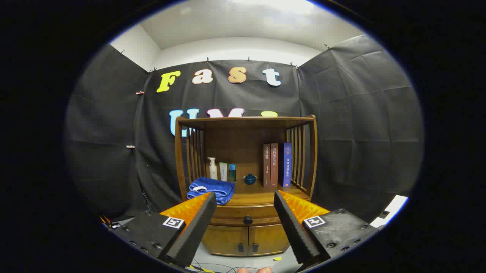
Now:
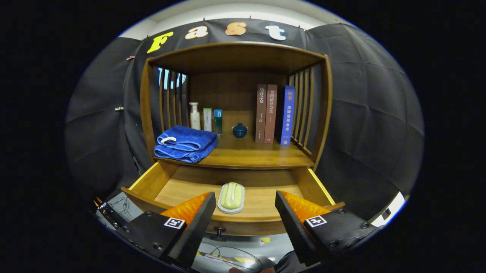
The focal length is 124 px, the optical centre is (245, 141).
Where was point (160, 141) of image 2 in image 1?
[192, 189]
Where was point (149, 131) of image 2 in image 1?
[182, 179]
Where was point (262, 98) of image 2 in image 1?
[267, 155]
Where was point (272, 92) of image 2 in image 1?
[274, 149]
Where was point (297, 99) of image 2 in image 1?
[293, 150]
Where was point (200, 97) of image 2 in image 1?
[214, 150]
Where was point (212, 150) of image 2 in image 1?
[233, 195]
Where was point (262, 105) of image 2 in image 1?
[267, 160]
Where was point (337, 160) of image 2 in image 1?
[333, 190]
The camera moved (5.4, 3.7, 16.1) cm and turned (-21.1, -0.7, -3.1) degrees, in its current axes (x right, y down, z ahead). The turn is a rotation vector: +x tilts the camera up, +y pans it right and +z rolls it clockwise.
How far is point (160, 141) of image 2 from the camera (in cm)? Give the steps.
Match in image 1: (192, 189)
Lens distortion: too large to triangulate
Estimated depth ≈ 33.6 cm
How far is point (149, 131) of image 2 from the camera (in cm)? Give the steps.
Match in image 1: (182, 179)
Lens distortion: too large to triangulate
Estimated depth ≈ 30.9 cm
